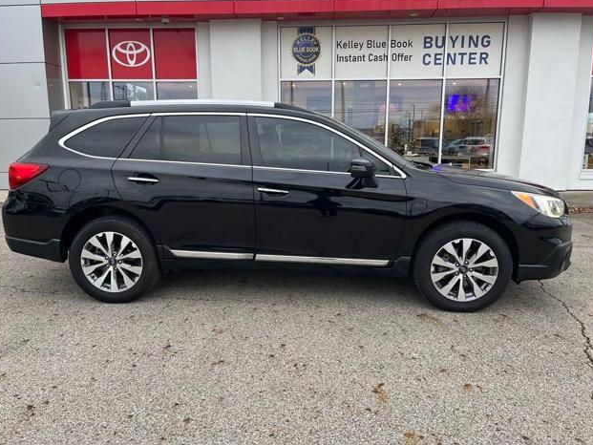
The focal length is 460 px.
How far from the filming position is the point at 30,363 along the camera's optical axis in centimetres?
319

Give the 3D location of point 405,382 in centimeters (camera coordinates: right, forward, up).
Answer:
(70, 296, -103)

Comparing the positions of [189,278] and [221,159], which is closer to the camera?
[221,159]

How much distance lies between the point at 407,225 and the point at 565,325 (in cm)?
153

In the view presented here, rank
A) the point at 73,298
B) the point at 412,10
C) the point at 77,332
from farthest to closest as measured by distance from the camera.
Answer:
the point at 412,10
the point at 73,298
the point at 77,332

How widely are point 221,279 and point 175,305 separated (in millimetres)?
798

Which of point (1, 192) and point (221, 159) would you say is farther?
point (1, 192)

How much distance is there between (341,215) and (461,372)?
5.16ft

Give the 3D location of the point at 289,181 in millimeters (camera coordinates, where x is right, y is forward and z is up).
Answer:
(-57, 3999, 351)

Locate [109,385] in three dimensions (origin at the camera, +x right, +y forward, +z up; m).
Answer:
(-1.18, 2.92, -1.03)

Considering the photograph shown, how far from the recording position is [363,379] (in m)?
2.99

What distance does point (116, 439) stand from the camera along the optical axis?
2.42m

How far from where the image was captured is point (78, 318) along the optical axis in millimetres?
3942

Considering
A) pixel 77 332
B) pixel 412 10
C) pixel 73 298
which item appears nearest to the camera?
pixel 77 332

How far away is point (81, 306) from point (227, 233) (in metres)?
1.50

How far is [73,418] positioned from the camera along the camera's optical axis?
2.59 metres

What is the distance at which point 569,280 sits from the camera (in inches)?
197

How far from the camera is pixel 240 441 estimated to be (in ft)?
7.93

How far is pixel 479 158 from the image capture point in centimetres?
1135

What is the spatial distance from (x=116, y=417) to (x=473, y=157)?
10.6 m

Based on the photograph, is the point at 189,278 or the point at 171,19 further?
the point at 171,19

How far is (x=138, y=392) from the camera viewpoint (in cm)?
284

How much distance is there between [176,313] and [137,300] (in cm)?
51
